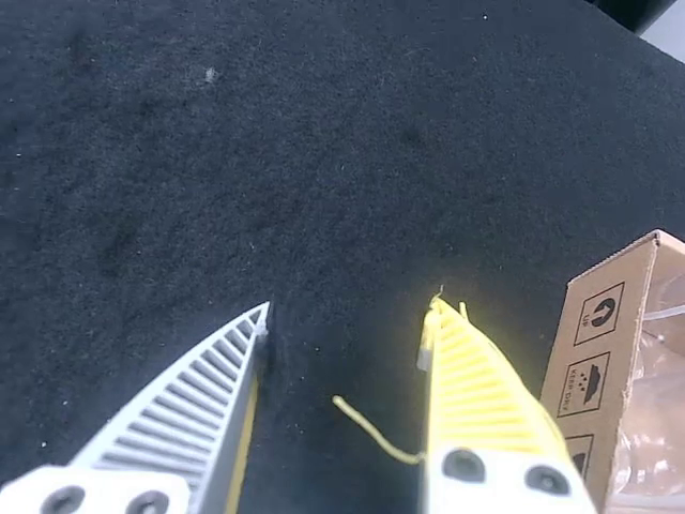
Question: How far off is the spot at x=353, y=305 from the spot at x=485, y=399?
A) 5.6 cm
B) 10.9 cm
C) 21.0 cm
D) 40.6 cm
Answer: B) 10.9 cm

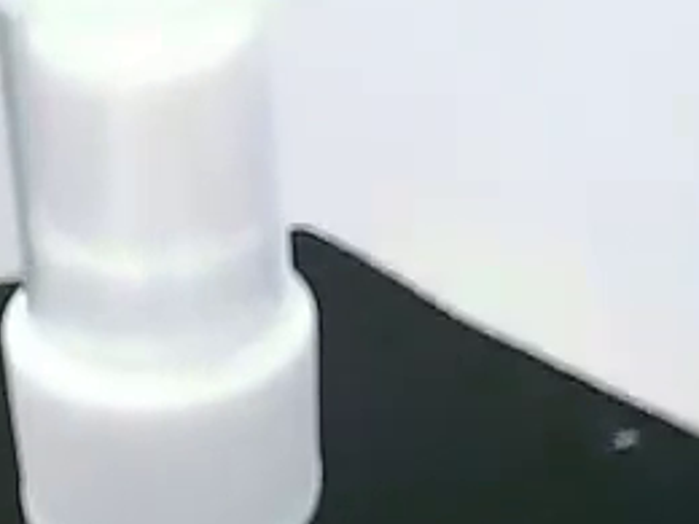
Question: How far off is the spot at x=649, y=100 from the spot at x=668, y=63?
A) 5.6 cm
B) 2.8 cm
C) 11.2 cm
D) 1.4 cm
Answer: D) 1.4 cm

